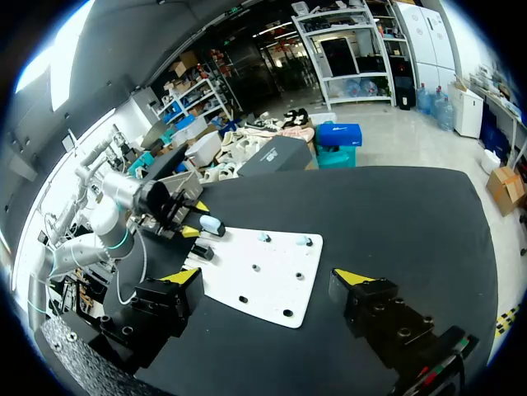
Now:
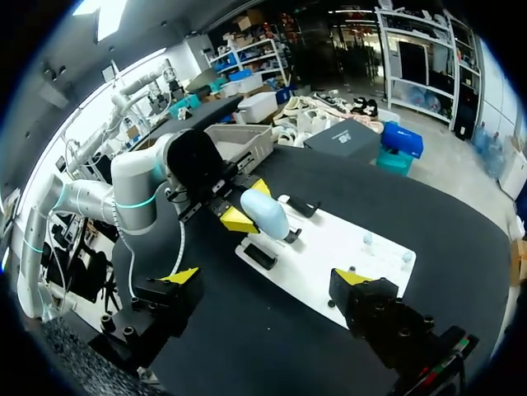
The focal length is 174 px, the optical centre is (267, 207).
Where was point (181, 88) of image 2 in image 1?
[132, 150]
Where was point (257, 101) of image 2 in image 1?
[202, 144]
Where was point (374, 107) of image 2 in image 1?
[303, 115]
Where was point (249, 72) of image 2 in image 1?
[192, 117]
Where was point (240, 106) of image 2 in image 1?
[187, 154]
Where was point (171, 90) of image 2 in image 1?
[124, 153]
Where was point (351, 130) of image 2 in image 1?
[277, 146]
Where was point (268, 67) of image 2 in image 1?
[209, 107]
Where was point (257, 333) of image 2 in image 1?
[200, 336]
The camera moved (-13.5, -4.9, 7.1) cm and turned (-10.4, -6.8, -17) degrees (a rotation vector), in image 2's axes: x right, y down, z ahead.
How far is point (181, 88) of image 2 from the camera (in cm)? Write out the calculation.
Match in image 1: (132, 150)
Lens distortion: too large to triangulate
Depth ≈ 106.9 cm
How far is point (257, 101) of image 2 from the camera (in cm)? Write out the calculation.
Match in image 1: (202, 144)
Lens distortion: too large to triangulate
Depth ≈ 151.6 cm
